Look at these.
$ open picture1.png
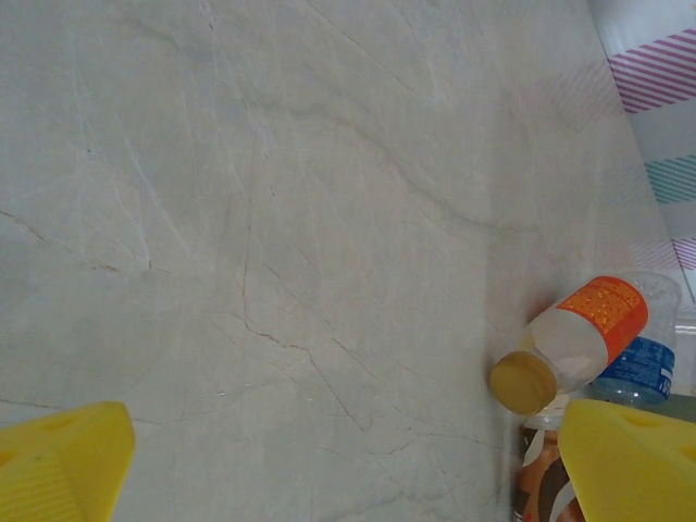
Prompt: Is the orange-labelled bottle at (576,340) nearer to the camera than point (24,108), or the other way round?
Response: Point (24,108)

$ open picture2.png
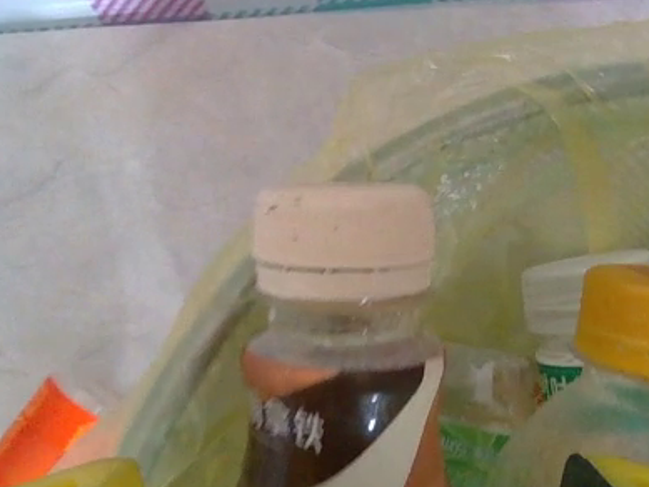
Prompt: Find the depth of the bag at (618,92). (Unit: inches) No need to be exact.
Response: 5 inches

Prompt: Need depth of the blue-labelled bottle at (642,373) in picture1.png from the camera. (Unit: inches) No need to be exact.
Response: 15 inches

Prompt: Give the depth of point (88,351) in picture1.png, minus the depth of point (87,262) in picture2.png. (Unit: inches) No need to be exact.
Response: -12 inches

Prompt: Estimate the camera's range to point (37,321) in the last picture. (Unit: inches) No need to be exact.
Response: 17 inches

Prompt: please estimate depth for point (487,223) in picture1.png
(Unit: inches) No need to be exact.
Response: 12 inches

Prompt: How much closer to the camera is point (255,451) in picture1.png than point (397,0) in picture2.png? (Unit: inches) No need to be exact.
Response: 13 inches

